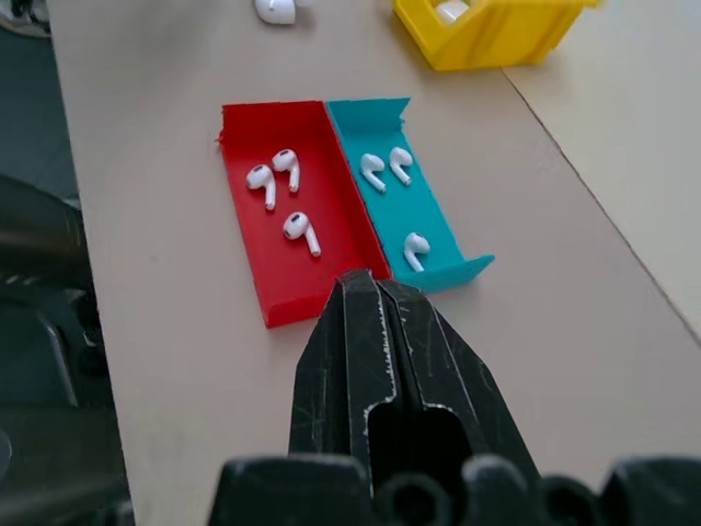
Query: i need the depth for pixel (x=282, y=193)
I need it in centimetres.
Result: 29.2 cm
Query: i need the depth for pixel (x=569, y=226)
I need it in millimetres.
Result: 345 mm
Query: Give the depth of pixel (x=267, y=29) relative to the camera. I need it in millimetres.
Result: 381 mm
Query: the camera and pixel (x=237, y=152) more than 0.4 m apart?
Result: No
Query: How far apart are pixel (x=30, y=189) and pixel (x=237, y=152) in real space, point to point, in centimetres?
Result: 28.0 cm
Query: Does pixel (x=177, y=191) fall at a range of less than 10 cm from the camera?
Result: No
